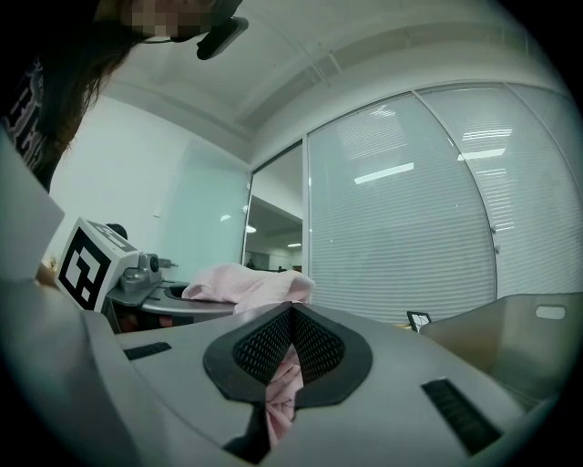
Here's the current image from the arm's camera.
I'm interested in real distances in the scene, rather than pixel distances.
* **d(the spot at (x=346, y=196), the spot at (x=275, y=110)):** 80.2 inches
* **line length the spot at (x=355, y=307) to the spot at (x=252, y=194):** 70.9 inches
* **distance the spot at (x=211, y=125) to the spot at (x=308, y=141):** 59.7 inches
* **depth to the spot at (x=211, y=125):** 59.5 inches
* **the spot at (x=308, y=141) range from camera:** 46.4 inches
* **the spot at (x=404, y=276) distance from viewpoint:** 21.6 inches
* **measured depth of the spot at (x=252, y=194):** 74.1 inches
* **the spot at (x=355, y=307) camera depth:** 25.9 inches
